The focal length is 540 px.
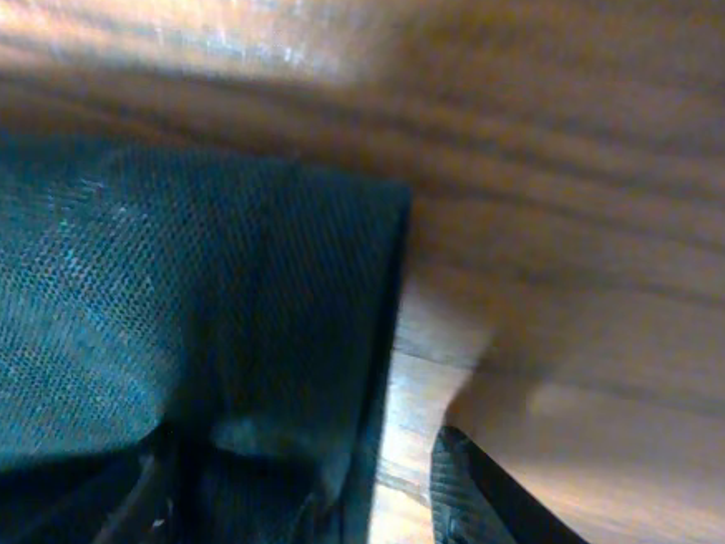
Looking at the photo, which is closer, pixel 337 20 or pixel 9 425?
pixel 337 20

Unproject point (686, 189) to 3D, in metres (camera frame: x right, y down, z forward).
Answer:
(0.043, -0.011, 0.077)

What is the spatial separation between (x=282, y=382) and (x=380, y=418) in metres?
0.02

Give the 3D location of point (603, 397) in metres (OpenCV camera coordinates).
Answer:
(0.039, 0.020, 0.091)

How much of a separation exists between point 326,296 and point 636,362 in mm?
49

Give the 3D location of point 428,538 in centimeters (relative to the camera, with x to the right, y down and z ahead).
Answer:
(1.3, 5.3, 10.9)

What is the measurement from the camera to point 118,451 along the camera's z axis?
0.10m

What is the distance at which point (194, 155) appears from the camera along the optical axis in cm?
8.1

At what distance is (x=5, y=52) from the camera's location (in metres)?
0.08

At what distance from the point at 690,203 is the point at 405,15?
4.6 centimetres

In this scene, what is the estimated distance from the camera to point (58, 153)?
0.262 feet

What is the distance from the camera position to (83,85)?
8.0 cm

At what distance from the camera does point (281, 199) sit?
0.08 metres

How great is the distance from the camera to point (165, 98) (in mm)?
80

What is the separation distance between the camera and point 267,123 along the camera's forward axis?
0.08m

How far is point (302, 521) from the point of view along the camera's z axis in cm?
9.4

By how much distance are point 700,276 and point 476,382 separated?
3.6 cm

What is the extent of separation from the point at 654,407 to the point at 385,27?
0.236 ft

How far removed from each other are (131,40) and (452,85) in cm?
4.7
